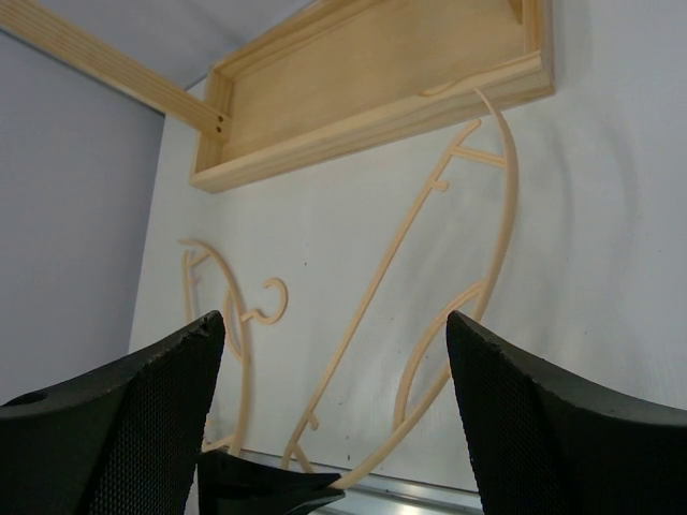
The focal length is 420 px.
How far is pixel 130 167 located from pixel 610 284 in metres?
0.956

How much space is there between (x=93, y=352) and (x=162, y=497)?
87.7 centimetres

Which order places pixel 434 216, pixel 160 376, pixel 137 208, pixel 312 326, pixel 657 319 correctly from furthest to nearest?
pixel 137 208, pixel 312 326, pixel 434 216, pixel 657 319, pixel 160 376

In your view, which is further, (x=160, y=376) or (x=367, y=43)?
(x=367, y=43)

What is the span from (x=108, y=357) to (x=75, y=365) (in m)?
0.062

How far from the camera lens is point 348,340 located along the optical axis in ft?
1.615

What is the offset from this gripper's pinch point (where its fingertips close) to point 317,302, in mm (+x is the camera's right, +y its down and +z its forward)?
(-30, 32, 391)

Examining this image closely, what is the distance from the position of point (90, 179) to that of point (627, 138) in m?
0.937

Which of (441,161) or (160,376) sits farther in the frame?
(441,161)

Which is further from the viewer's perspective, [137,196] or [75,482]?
[137,196]

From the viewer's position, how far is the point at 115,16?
2.553ft

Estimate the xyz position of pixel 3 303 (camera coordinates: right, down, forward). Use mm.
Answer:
(-600, 74, 734)

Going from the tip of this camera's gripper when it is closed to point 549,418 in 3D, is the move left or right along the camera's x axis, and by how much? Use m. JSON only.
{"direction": "right", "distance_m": 0.040}

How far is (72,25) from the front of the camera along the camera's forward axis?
0.563m

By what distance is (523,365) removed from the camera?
0.313 feet

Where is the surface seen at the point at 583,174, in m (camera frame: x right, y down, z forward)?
(0.216, -0.078, 0.376)

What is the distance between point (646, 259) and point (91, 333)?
3.003 feet

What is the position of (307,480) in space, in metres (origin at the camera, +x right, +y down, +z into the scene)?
(-0.028, 0.169, 0.322)

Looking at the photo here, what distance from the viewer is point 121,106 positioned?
953mm

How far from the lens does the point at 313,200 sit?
1.924 feet

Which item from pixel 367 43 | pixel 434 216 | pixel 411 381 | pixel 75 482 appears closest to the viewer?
pixel 75 482

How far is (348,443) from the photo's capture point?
0.463m

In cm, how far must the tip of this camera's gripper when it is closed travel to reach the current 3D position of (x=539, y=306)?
28.8

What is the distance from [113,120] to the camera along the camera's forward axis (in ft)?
3.059

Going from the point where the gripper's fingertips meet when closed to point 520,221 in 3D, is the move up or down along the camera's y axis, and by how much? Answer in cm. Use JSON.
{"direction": "up", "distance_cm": 5.8}

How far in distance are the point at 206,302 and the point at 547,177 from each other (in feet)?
1.742

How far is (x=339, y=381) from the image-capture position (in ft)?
1.603
